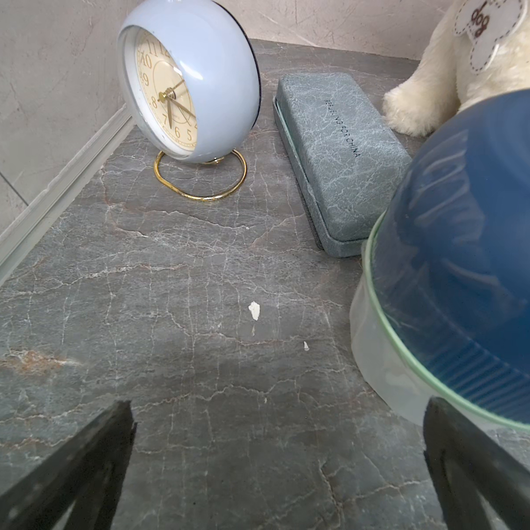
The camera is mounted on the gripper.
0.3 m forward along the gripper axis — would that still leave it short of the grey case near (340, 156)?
No.
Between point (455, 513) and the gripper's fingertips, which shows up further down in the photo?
Point (455, 513).
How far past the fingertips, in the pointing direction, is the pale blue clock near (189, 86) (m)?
0.125 m.
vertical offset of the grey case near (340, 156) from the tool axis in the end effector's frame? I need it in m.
0.053 m up.
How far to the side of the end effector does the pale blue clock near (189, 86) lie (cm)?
4.9 cm left.
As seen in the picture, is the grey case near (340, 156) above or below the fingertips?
Above.
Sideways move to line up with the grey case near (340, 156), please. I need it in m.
0.042 m right.
